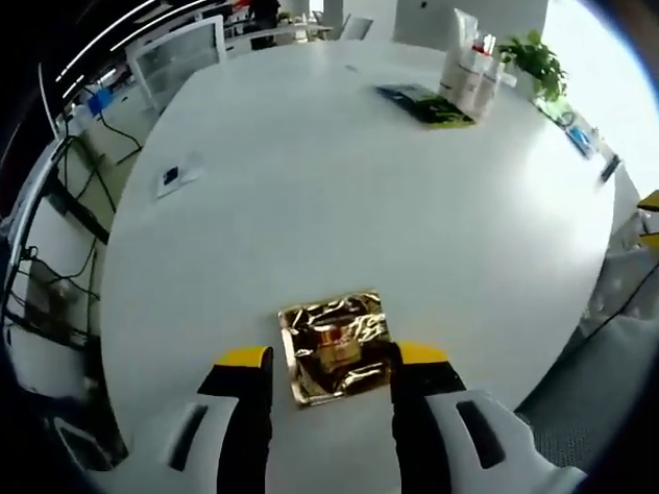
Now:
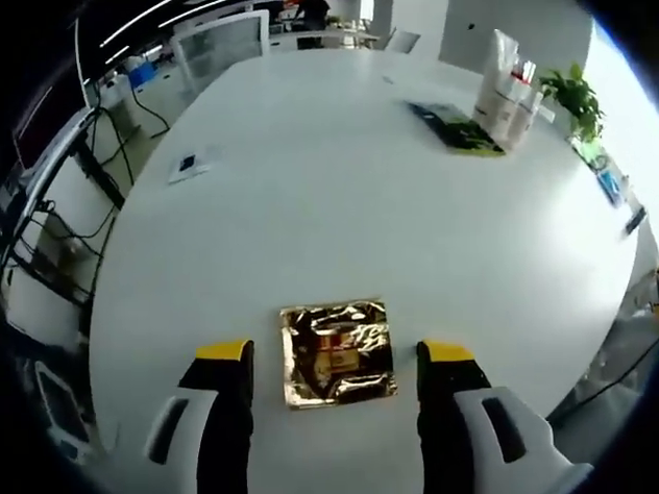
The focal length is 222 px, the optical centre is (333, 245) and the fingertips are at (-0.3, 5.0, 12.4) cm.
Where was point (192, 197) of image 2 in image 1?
[182, 208]
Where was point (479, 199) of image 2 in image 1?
[458, 168]
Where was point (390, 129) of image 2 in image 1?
[362, 115]
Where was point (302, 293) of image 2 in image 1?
[298, 290]
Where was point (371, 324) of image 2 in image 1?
[367, 315]
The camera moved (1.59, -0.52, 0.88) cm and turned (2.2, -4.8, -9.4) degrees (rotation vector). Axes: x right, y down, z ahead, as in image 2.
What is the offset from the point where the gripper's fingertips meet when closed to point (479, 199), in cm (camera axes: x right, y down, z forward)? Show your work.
Match in image 1: (458, 168)
Lens distortion: too large to triangulate
Depth by eye ≈ 18.0 cm
Right of the camera ≈ 14.3 cm
Down from the camera ≈ -4.5 cm
From the fingertips = (right, down, depth) − fingertips = (14.3, -4.5, 18.0) − (-0.3, 5.0, 12.4) = (14.6, -9.5, 5.6) cm
Between the fingers? no
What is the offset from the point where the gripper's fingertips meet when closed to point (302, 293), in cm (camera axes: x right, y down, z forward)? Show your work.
Match in image 1: (298, 290)
Lens distortion: small
Without the rotation = (298, 290) rotated by (-2.2, 4.8, 9.4) degrees = (309, 294)
Disparity in x = 309 − 302 = 7 px, too small to triangulate
Depth by eye ≈ 13.6 cm
Right of the camera = (x − centre x) × depth ÷ focal length = (302 − 333) × 13.6 ÷ 222 = -1.9 cm
Down from the camera = (y − centre y) × depth ÷ focal length = (293 − 245) × 13.6 ÷ 222 = 2.9 cm
From the fingertips = (right, down, depth) − fingertips = (-1.9, 2.9, 13.6) − (-0.3, 5.0, 12.4) = (-1.6, -2.1, 1.2) cm
Between the fingers? no
